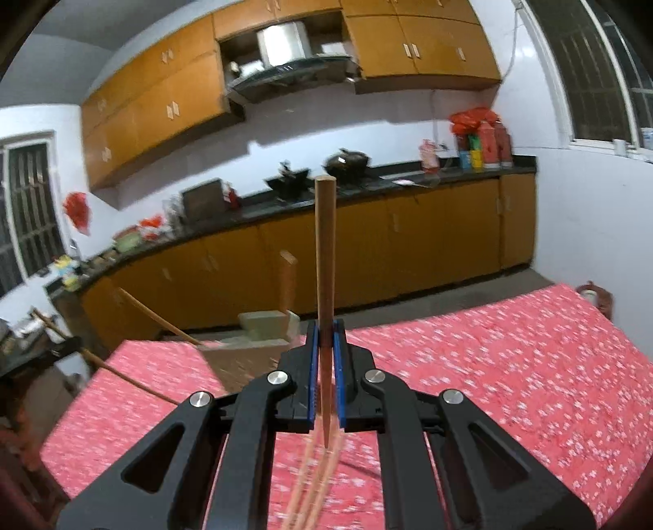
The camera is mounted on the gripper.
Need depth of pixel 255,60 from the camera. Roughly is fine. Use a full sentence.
Looking through the camera, pixel 255,60 is about 57 in away.
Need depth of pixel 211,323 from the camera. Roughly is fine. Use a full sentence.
Looking through the camera, pixel 211,323 is about 66 in away.
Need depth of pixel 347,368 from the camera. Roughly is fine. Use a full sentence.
Looking through the camera, pixel 347,368 is about 3 in away.
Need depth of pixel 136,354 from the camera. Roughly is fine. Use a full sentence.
Looking through the camera, pixel 136,354 is about 20 in away.
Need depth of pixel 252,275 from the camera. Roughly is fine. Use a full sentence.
Looking through the camera, pixel 252,275 is about 60 in away.
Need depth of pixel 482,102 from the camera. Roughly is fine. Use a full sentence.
Looking through the camera, pixel 482,102 is about 60 in away.
